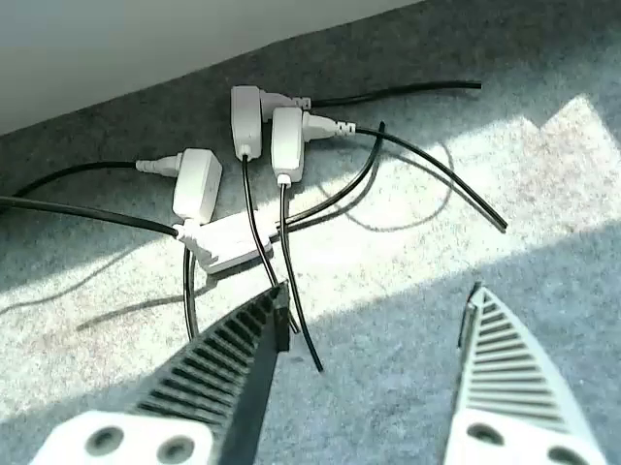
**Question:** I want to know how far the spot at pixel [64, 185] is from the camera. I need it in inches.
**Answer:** Maybe 14.0 in.

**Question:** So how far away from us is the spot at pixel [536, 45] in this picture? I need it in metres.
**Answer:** Roughly 0.376 m.

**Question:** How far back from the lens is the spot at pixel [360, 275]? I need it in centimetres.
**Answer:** About 31.3 cm from the camera.

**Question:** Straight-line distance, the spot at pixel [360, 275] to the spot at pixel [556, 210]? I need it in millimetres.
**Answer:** Approximately 151 mm.

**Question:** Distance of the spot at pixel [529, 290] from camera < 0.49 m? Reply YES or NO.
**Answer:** YES

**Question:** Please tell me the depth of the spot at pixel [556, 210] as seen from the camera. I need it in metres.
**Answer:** 0.321 m.

